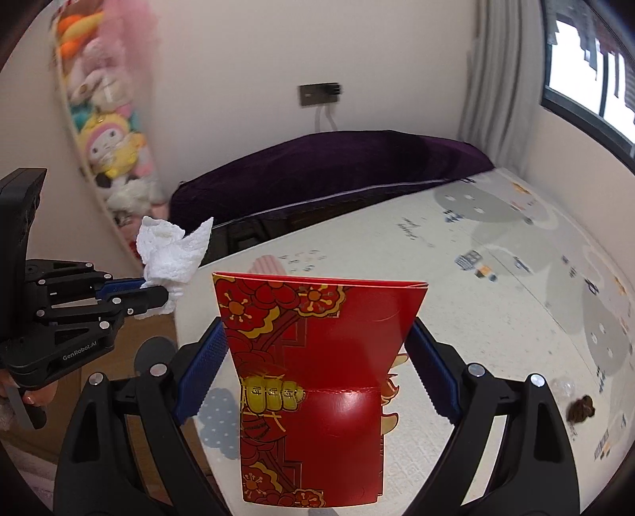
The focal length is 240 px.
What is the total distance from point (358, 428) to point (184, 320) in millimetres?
576

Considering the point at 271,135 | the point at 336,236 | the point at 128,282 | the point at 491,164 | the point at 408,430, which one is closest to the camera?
the point at 128,282

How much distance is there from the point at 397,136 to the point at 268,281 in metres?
1.009

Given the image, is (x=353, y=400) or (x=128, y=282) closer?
(x=353, y=400)

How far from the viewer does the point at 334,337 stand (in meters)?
0.107

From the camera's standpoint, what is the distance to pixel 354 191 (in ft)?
2.795

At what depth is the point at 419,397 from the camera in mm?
394

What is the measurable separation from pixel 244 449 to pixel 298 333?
0.274 ft

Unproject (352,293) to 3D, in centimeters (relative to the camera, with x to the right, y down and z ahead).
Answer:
(1.4, 1.5, 9.6)

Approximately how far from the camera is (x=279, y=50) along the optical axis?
0.658 metres

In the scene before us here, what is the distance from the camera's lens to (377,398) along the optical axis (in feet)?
0.411

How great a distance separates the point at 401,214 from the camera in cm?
79.1

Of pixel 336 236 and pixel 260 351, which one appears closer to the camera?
pixel 260 351

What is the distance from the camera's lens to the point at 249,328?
104 millimetres

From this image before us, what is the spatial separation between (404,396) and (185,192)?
2.921 feet

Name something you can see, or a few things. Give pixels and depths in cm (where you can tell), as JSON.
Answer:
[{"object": "red envelope", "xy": [318, 377], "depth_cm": 12.2}, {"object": "brown crumpled scrap", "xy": [582, 409]}, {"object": "purple cushion", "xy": [337, 167], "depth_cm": 79.5}]

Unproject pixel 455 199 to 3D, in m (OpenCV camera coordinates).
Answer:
(0.562, -0.228, 0.862)

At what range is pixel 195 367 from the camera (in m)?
0.074
